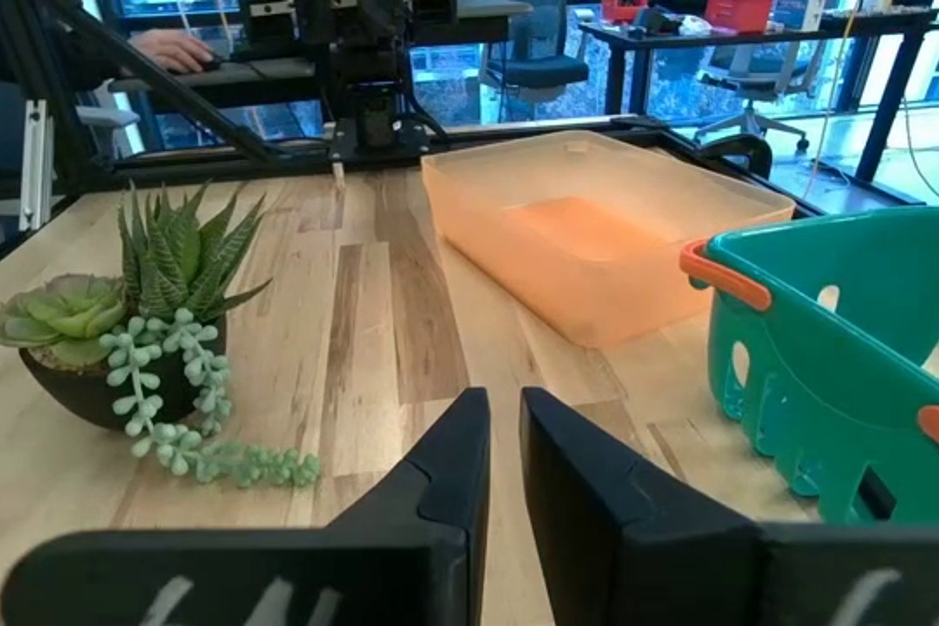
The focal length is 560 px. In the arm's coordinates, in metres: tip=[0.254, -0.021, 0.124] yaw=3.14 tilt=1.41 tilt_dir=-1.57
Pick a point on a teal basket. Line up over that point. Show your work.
Teal basket: at (880, 437)
Going straight down, the gripper lands: below the picture
Error right in the picture ~ 0.131 m
Error up in the picture ~ 0.057 m
Picture right, in the arm's axes = (cos(yaw), sin(yaw)) = (cos(3.14), sin(3.14)) = (-1.000, 0.002)
Picture up, in the arm's axes = (-sin(yaw), cos(yaw)) = (-0.002, -1.000)
Move = error right * picture right + error up * picture up = 0.131 * (-1.000, 0.002) + 0.057 * (-0.002, -1.000) = (-0.131, -0.057) m
Goal = tip + move = (0.254, -0.021) + (-0.131, -0.057) = (0.123, -0.078) m
Length of the move = sqrt((-0.131)**2 + (-0.057)**2) = 0.143 m
Lined up already (within 0.02 m)? 0.143 >= 0.02, so no
